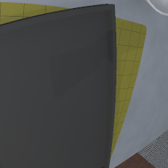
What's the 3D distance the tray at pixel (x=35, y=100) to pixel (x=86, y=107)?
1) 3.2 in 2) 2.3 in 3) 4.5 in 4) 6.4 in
1
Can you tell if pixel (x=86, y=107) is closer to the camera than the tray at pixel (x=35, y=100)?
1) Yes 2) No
2
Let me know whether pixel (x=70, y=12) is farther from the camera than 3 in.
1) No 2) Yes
2
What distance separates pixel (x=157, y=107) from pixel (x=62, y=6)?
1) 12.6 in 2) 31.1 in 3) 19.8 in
1
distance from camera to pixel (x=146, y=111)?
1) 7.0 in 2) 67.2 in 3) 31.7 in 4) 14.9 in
4
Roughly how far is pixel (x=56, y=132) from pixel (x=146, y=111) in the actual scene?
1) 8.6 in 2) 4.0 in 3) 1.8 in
1
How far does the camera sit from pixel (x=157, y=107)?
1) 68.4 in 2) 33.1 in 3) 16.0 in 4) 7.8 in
3
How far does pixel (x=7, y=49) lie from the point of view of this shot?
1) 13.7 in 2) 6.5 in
2
